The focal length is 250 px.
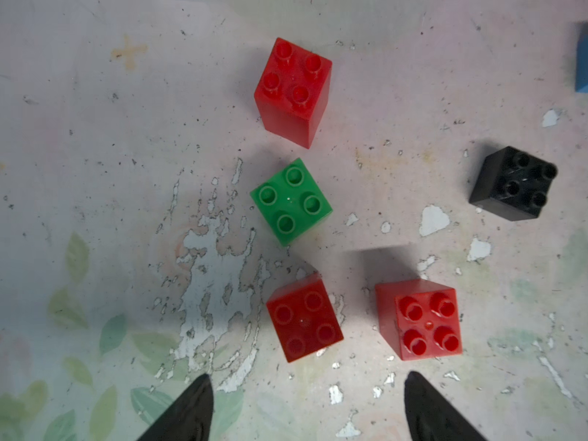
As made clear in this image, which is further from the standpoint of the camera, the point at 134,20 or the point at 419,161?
the point at 134,20

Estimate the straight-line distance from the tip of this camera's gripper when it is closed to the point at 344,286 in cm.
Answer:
7.5

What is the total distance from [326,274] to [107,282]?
14.7 cm

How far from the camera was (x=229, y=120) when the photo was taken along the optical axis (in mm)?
173

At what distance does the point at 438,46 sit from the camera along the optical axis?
0.543 feet

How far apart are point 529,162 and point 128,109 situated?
0.825ft

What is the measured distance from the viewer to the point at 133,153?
17.7 cm

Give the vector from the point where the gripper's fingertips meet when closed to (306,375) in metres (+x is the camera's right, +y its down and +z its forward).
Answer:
(0.003, 0.039, 0.066)

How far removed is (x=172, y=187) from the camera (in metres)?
0.173

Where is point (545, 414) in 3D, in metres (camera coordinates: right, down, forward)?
(0.165, 0.119, 0.145)

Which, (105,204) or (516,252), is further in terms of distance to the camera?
(105,204)

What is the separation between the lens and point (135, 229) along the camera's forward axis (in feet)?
0.569

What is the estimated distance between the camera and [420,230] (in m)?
0.159

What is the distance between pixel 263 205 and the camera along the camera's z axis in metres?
0.129

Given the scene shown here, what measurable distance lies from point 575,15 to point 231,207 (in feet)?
0.839

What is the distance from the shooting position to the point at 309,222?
0.126 metres

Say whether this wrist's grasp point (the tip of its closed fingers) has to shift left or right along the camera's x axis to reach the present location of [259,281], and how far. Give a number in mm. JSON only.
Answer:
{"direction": "left", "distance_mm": 28}

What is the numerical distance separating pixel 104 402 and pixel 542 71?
356 millimetres

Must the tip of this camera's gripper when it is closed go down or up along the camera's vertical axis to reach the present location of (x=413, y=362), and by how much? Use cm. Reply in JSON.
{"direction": "down", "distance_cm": 3.2}

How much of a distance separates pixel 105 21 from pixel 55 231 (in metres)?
0.137

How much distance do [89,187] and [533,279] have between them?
11.87 inches

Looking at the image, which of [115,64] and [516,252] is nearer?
[516,252]

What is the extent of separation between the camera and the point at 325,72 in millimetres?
131

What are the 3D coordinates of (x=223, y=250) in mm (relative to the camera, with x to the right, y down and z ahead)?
(-46, 20, 168)

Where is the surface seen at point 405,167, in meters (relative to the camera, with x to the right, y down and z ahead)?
(0.074, -0.032, 0.162)
